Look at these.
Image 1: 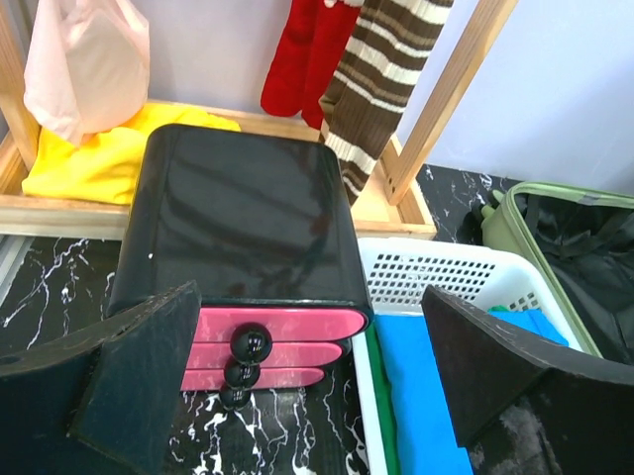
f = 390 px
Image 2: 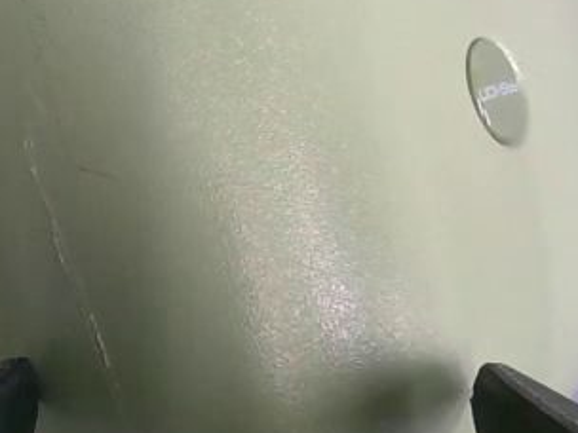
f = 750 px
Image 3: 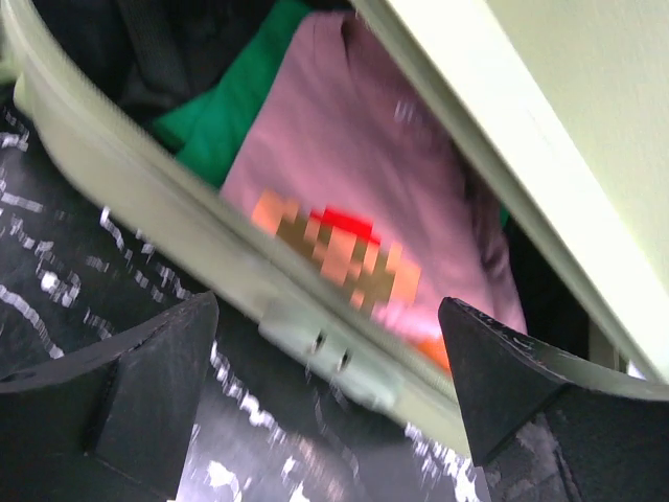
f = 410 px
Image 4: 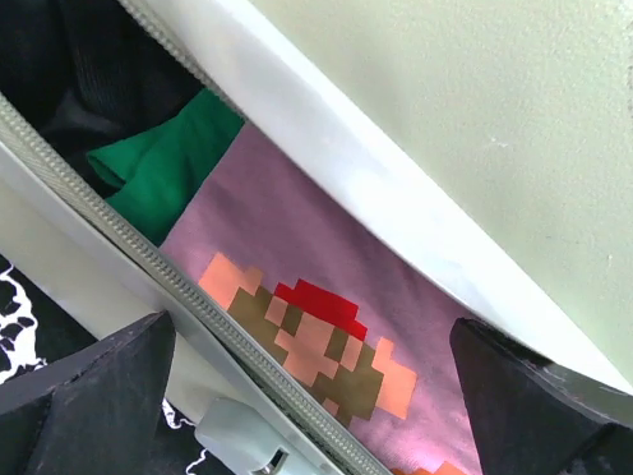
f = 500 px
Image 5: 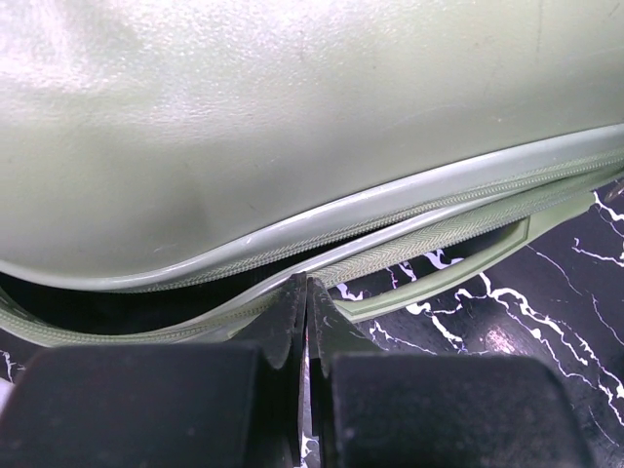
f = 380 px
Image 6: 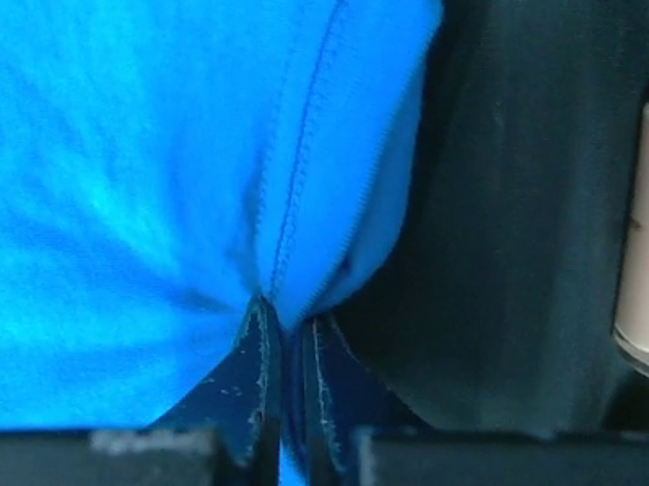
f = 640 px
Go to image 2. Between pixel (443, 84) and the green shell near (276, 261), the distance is 66 mm.
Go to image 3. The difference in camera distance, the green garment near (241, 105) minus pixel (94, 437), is 170 mm.
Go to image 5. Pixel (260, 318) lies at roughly 98 mm from the camera.
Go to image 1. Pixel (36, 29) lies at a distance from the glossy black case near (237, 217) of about 246 mm.
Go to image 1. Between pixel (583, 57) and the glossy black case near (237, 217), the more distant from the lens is pixel (583, 57).
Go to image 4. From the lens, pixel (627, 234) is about 104 mm away.
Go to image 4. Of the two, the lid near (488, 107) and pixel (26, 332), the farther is pixel (26, 332).
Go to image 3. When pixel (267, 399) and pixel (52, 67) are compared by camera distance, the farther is pixel (267, 399).
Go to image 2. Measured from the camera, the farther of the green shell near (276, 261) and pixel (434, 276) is pixel (434, 276).
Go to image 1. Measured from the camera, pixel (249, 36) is 542 mm away.
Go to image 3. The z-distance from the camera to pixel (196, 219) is 169 mm.
